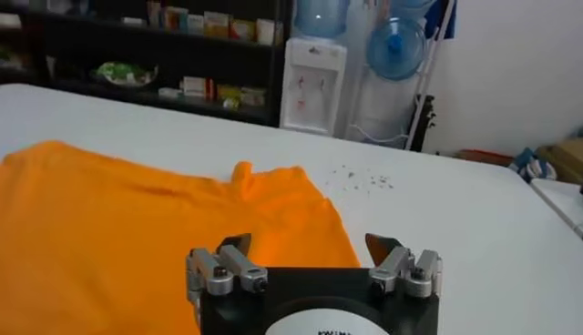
Is pixel <291, 228> more remote from the camera than pixel <513, 122>? True or false? Answer: false
If you measured from the camera, would pixel <495, 157> or pixel <342, 263> be closer? Answer: pixel <342, 263>
Given pixel <56, 101> and the shirt seen at <137, 228>, return the one farther from the camera. Answer: pixel <56, 101>
Find which of pixel <400, 174> and pixel <504, 43> lies farther from the camera. Answer: pixel <504, 43>
What's the straight distance from pixel <513, 122> over to the shirt seen at <137, 228>? Use inches. Answer: about 83.0 in
